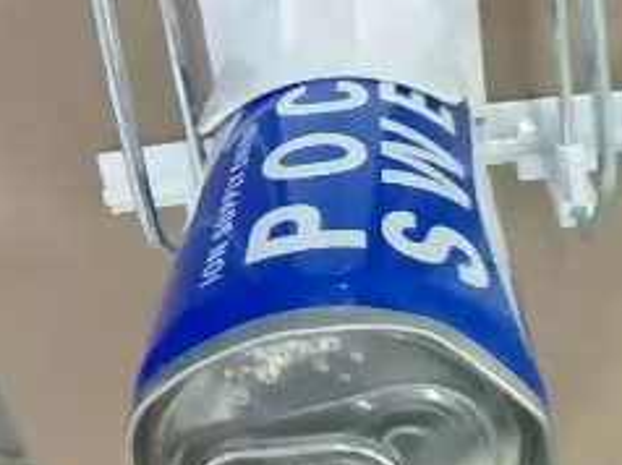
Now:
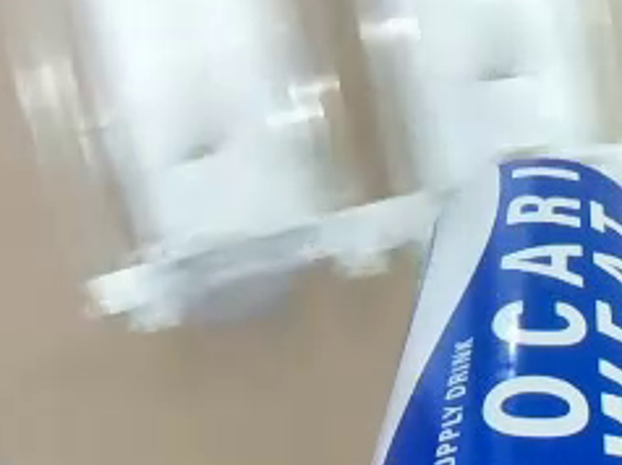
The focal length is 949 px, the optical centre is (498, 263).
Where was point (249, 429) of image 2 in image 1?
hidden
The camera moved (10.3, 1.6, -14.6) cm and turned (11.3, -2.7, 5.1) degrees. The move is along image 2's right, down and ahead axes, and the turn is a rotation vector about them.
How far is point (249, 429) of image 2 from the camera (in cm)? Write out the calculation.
Match in image 1: hidden, so can't triangulate
Estimated depth ≈ 41.6 cm
